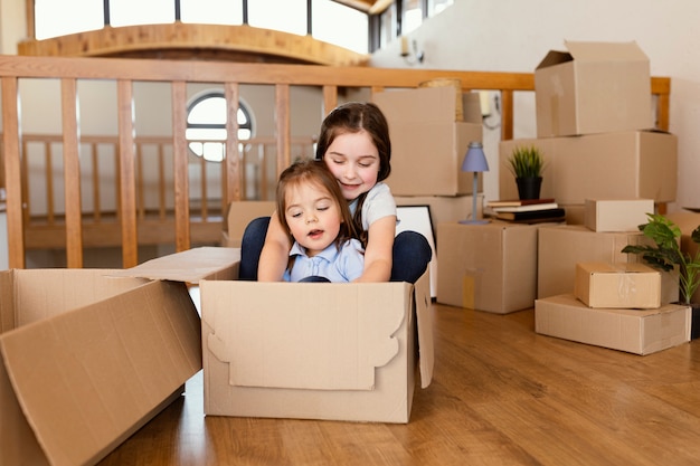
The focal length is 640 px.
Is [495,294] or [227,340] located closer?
[227,340]

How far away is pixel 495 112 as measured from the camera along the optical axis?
4.64m

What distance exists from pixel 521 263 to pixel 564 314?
1.56ft

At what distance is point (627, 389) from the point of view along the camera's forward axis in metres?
1.35

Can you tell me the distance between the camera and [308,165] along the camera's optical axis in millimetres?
1434

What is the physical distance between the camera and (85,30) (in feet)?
24.6

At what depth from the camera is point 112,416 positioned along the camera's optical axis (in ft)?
3.04

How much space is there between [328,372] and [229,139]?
5.57 feet

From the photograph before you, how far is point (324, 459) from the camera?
1000 mm

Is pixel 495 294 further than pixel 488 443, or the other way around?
pixel 495 294

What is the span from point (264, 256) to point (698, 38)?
218 cm

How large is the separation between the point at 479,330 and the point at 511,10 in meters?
2.94

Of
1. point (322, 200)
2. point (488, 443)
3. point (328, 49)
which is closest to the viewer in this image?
point (488, 443)

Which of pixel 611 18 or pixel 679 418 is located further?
pixel 611 18

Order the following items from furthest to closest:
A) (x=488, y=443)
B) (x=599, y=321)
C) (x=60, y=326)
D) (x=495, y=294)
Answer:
(x=495, y=294)
(x=599, y=321)
(x=488, y=443)
(x=60, y=326)

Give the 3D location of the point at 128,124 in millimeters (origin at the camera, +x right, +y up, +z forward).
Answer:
(-885, 432, 2562)

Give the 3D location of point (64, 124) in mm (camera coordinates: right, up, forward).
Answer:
(-1106, 420, 2488)

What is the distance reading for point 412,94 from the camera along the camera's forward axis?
252cm

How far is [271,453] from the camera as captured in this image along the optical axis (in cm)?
103

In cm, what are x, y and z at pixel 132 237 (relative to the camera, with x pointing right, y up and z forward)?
(-88, -2, 261)

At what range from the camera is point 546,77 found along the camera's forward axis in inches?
100

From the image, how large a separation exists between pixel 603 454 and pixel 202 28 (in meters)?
7.45

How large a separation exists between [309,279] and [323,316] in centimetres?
30
